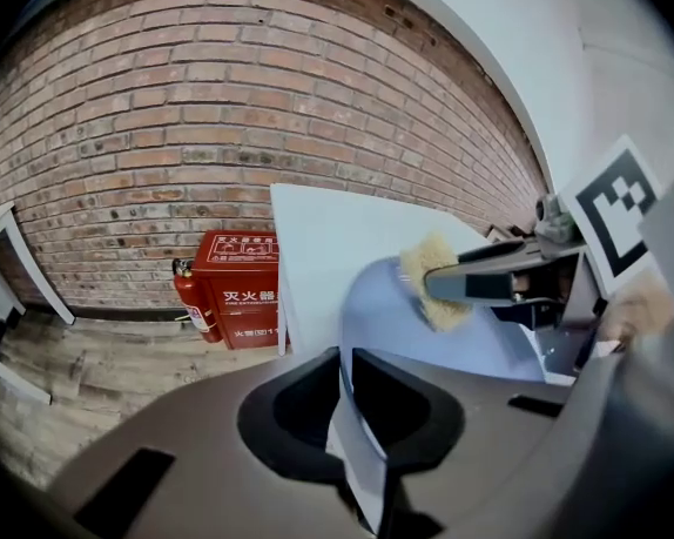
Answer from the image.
Input: Identify whichever of point (372, 256) and point (430, 288) lies farther from the camera. Answer in a sentence.
Output: Out of point (372, 256) and point (430, 288), the one further from the camera is point (372, 256).
Input: Identify whichever of point (271, 229) and point (230, 201) lies farther from the camera. Answer in a sentence.
Output: Out of point (271, 229) and point (230, 201), the one further from the camera is point (271, 229).
Input: Identify whichever of point (284, 177) and point (447, 296) lies farther from the camera. Answer in a sentence.
Output: Out of point (284, 177) and point (447, 296), the one further from the camera is point (284, 177).
Input: If I'm looking through this camera, how far away is point (216, 226)? A rough figure will do. Answer in a sentence.
Output: The distance between the camera and point (216, 226) comes out to 56 centimetres.
Input: If you stretched a string from point (284, 177) straight to point (447, 296), how long would it be? A rough figure will do. Answer in a sentence.
Output: Between point (284, 177) and point (447, 296), the distance is 58 centimetres.
